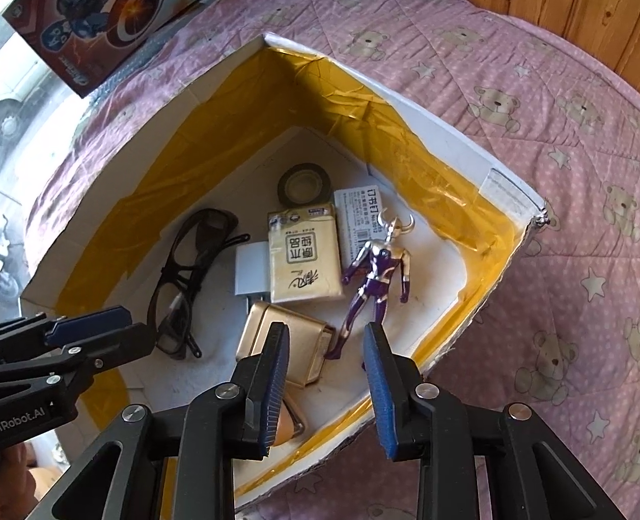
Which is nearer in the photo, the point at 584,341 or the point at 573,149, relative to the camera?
the point at 584,341

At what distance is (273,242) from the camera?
0.242 meters

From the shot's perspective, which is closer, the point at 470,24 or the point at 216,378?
the point at 216,378

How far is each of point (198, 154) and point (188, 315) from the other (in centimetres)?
13.8

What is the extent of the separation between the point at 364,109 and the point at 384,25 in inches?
10.64

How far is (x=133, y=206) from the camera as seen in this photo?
229mm

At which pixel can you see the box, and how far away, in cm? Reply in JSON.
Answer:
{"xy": [458, 137], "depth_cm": 13.4}

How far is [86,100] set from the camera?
41.4cm

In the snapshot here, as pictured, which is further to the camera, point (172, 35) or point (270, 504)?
point (172, 35)

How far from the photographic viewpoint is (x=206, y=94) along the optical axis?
204mm

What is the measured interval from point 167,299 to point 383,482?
0.798 ft

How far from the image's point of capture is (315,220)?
0.242 m

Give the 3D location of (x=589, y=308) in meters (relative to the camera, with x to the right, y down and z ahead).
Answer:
(0.232, 0.044, 0.194)

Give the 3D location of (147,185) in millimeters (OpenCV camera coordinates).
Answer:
(-142, -60, 227)

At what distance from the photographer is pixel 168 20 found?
0.443 metres

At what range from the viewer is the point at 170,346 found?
251 millimetres

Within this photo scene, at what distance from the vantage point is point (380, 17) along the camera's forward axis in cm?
33.9

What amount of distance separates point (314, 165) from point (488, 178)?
0.557 ft
